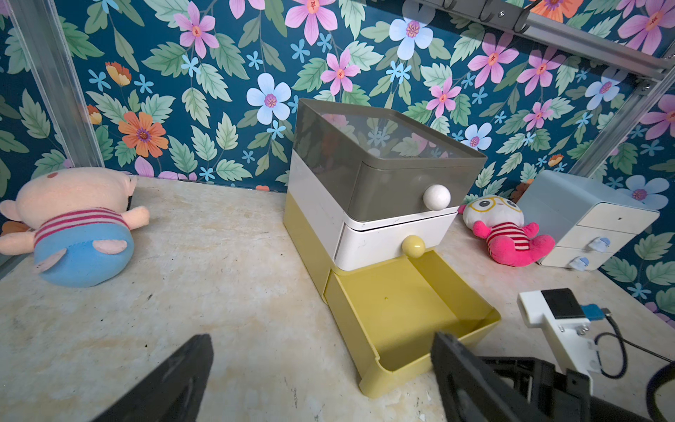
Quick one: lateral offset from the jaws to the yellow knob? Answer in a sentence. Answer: It's 0.113m to the right.
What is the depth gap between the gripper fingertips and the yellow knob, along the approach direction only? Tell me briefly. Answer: 0.192m.
